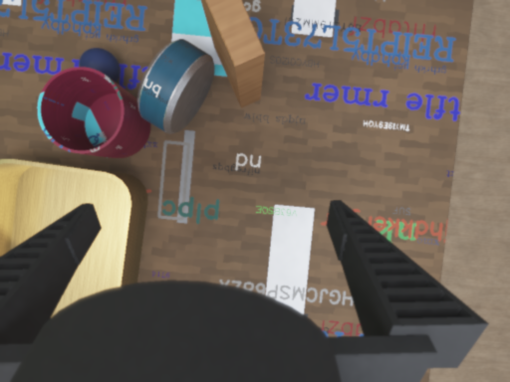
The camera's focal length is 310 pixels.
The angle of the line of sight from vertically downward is 2°.
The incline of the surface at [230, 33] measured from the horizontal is 0°.
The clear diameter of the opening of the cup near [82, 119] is 3in.
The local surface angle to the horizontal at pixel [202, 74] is 90°.
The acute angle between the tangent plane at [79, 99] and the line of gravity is 1°.
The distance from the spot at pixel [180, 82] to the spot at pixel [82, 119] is 6in.
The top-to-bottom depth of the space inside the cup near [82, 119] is 3in.
